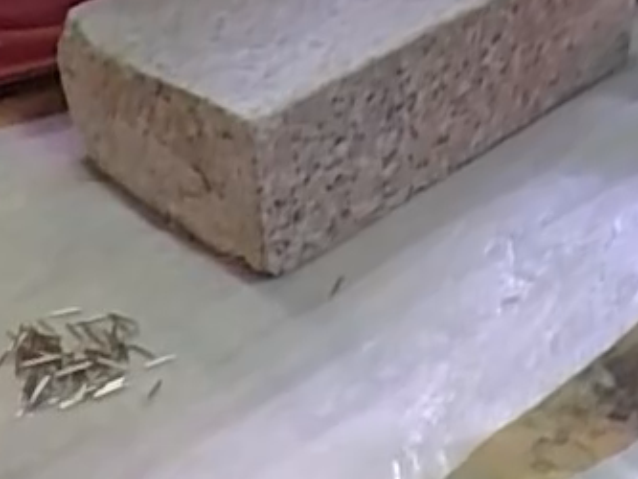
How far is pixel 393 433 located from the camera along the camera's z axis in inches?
14.17

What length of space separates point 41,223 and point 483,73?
0.209 m

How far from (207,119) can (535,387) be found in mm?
159

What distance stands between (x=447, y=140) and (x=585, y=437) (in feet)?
0.528

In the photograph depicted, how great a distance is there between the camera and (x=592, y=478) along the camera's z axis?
370 millimetres

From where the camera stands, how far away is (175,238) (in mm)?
492

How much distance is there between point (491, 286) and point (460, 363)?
0.050 meters

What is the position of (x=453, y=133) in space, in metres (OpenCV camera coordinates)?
(0.059, -0.047, 0.499)

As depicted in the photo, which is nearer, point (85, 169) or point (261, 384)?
point (261, 384)

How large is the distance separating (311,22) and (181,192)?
0.298 ft

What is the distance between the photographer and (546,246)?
0.448 metres

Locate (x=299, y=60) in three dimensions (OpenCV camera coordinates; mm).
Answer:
(-8, -72, 451)

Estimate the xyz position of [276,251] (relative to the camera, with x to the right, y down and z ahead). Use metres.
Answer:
(-0.017, 0.005, 0.455)

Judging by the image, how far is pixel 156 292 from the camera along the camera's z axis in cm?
45.7

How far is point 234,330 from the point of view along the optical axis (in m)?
0.435

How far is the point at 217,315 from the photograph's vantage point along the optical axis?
0.441 metres

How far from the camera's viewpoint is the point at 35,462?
0.388 meters

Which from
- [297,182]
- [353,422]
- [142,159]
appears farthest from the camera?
[142,159]

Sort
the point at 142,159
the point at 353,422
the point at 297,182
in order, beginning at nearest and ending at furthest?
the point at 353,422, the point at 297,182, the point at 142,159

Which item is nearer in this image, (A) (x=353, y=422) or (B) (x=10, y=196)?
(A) (x=353, y=422)

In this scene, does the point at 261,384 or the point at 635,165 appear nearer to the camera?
the point at 261,384

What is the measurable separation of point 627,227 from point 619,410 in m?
0.087

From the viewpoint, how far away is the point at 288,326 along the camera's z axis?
43.2 centimetres
